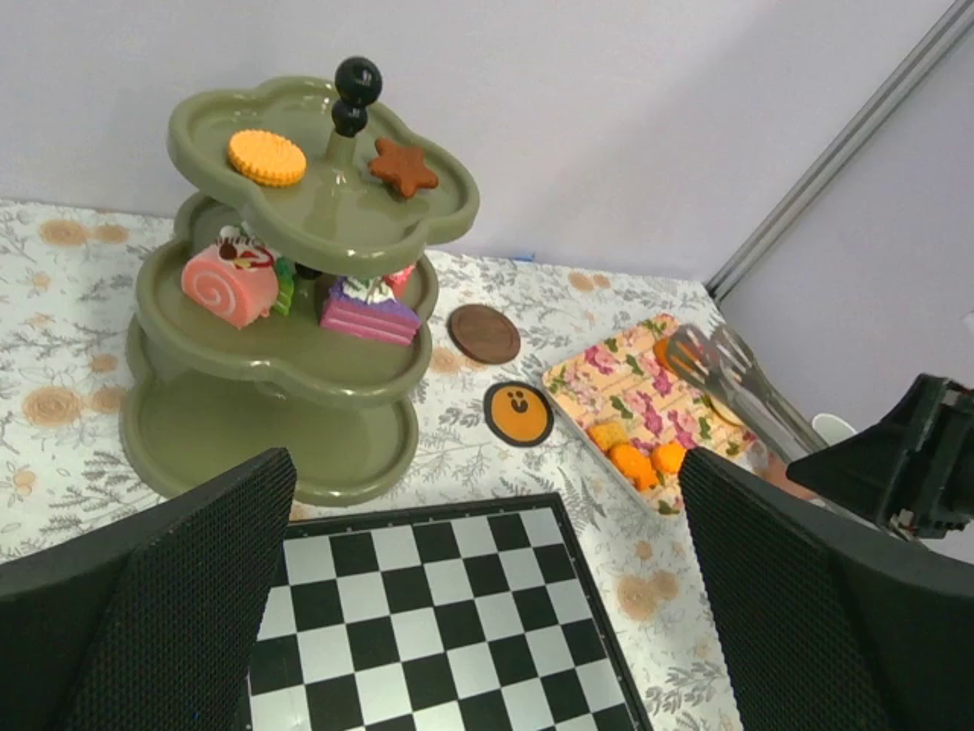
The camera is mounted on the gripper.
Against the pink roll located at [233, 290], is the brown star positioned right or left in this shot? right
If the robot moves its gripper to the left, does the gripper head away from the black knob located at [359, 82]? no
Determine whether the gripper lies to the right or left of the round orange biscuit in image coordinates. right
